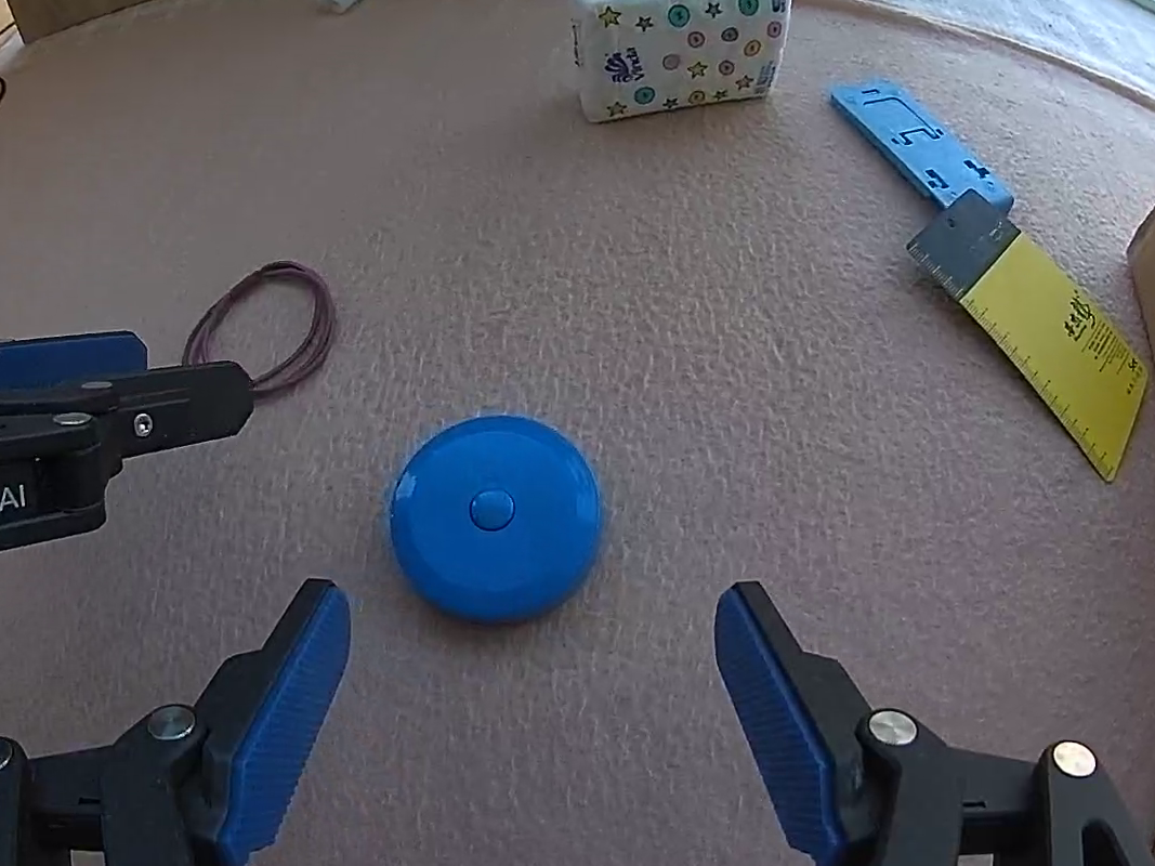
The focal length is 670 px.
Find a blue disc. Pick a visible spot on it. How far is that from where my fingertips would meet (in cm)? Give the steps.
Where the fingertips would meet: pixel (534, 602), depth ≈ 12.9 cm
Blue disc: pixel (493, 509), depth ≈ 15.1 cm
Forward = object depth - fingertip depth = 15.1 - 12.9 = 2.2 cm
Right of the fingertips ≈ -0.9 cm
Down from the fingertips ≈ -1.6 cm
Straight-line distance = √(forward² + right² + down²) = √(2.2² + (-0.9)² + (-1.6)²) = 2.9 cm
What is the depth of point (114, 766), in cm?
6.1
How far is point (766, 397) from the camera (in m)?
0.169
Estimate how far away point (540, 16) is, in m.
0.263
